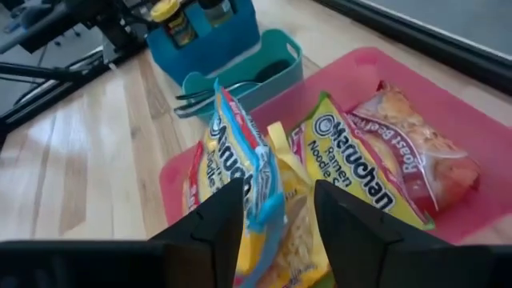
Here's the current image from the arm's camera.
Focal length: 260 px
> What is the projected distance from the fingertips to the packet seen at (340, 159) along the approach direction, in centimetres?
8.8 centimetres ahead.
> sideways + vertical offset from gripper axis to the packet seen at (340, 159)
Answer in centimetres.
Go 5.4 centimetres to the right and 2.5 centimetres down.
